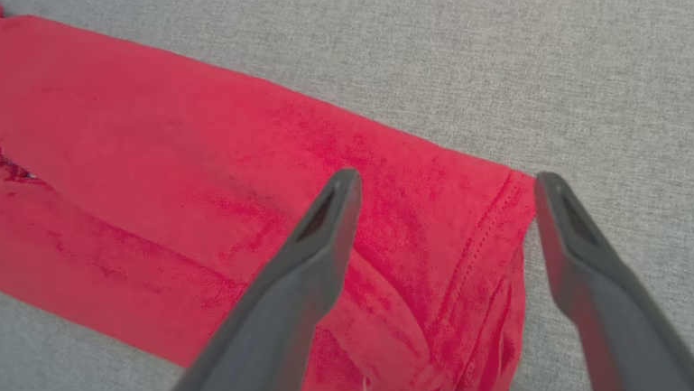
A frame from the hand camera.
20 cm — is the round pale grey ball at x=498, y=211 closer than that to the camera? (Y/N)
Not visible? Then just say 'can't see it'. can't see it
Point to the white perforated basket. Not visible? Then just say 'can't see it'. can't see it
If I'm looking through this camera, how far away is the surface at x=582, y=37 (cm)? Looks like 19.0 cm.
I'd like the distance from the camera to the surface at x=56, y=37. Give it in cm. It's 29.3 cm away.
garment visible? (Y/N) Y.
